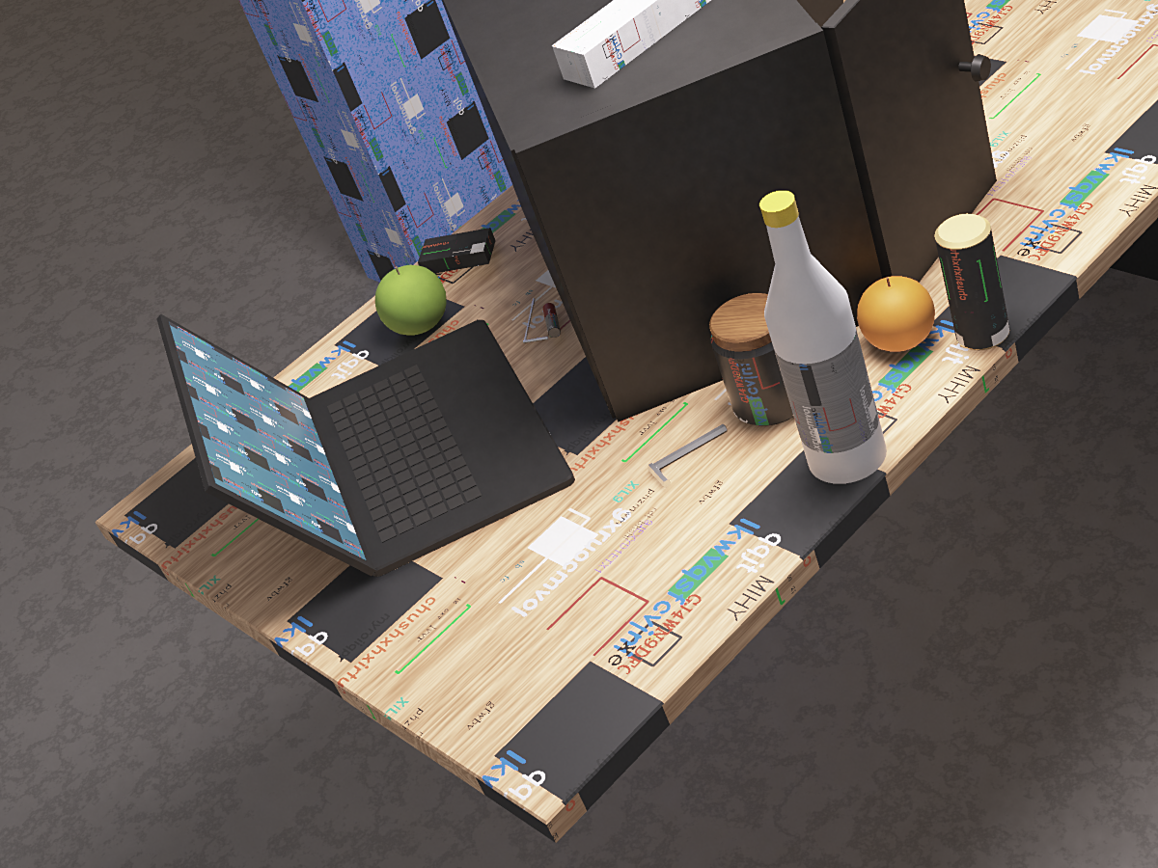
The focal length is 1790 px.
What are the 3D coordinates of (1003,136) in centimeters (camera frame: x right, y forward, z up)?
(48.2, 203.0, 33.8)

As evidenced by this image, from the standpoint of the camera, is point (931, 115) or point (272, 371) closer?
point (931, 115)

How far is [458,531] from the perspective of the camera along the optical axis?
1782 millimetres

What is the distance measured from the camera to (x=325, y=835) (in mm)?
2432

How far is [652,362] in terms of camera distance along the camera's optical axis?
5.965 ft

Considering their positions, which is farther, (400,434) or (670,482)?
(400,434)

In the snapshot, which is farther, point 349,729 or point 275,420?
point 349,729

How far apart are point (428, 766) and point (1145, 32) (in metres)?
1.330

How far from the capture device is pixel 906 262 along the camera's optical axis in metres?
1.842

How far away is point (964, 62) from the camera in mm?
1843

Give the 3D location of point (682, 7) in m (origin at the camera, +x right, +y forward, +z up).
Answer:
(0.100, 1.731, 0.414)

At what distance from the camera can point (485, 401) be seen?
1927 mm

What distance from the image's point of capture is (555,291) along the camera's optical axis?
2065 millimetres

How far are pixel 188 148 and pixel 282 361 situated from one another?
1.003 meters

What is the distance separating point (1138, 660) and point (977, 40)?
0.799 meters

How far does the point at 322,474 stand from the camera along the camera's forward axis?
1875 millimetres

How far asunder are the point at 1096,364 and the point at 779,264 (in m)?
1.270
